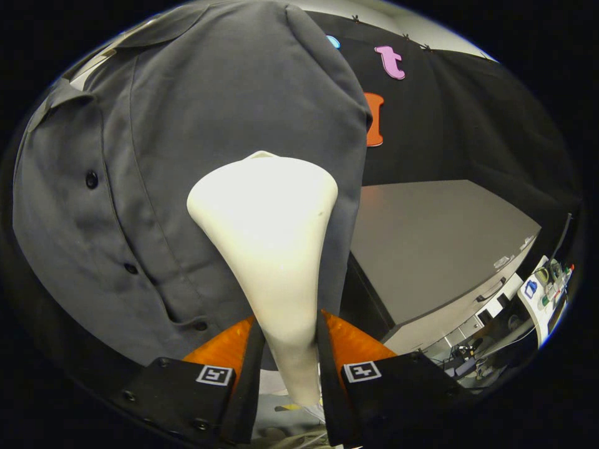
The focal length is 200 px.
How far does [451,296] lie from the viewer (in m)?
0.151

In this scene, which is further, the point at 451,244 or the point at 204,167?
the point at 451,244

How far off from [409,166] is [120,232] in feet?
4.036

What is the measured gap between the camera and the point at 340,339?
94 mm

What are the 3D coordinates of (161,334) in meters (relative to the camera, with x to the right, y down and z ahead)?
(-0.176, 0.160, 0.179)

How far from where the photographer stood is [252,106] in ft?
0.413

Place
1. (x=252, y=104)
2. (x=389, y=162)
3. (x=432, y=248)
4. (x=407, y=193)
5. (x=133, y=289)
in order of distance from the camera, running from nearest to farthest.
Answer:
(x=252, y=104) → (x=133, y=289) → (x=432, y=248) → (x=407, y=193) → (x=389, y=162)

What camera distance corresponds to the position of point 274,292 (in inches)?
4.52

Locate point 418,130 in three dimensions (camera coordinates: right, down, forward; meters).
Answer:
(0.669, -0.607, 0.876)

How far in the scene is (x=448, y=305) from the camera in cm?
15.2

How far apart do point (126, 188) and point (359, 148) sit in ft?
0.643

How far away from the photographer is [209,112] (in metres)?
0.120

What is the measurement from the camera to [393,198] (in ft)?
1.141

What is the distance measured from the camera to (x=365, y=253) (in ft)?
0.774

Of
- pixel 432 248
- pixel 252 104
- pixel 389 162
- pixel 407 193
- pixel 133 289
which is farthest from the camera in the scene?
pixel 389 162

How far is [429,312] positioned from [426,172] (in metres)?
1.188

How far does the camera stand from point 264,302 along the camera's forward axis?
115 millimetres

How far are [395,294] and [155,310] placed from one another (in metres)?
0.256

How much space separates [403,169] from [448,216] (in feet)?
2.811

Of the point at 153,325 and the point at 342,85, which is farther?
the point at 153,325

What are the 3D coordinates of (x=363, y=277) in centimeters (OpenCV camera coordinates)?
(7.1, 6.7, 21.1)

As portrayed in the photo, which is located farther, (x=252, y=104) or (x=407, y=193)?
(x=407, y=193)

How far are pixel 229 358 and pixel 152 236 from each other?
0.131m
